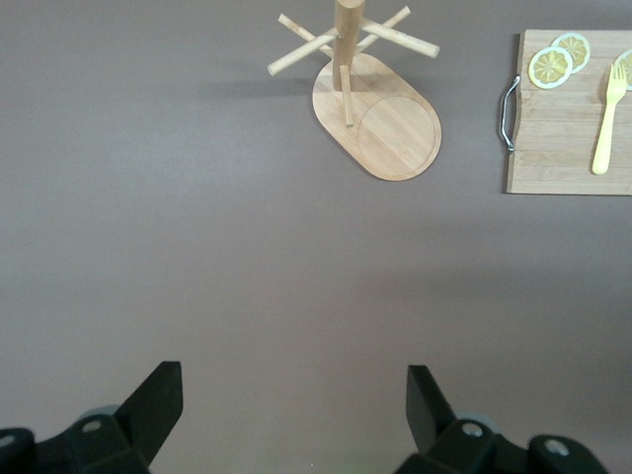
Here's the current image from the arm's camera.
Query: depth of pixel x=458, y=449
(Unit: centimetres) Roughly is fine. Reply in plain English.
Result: The distance from the camera to pixel x=458, y=449 is 10 centimetres.
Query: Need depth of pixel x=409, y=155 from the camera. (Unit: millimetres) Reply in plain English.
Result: Measured from the camera, pixel x=409, y=155 is 590 millimetres away.
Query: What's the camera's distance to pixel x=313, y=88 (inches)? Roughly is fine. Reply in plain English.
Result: Pixel x=313, y=88 lies at roughly 23 inches from the camera.
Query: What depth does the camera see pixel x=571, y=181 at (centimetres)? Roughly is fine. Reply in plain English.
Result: The camera is separated from pixel x=571, y=181 by 59 centimetres.
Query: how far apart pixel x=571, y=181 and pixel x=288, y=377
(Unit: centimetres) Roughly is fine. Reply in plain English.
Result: The distance of pixel x=571, y=181 from pixel x=288, y=377 is about 56 centimetres.
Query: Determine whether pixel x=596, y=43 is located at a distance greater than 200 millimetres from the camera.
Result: yes
